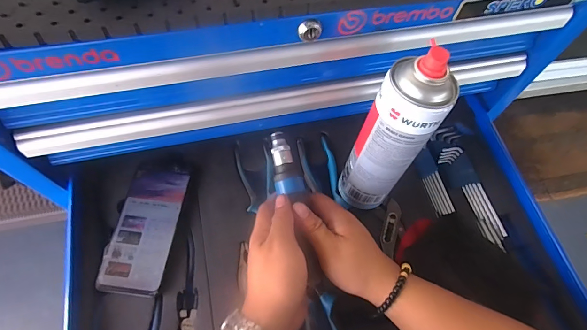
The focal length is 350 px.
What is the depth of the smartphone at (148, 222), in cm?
43.3
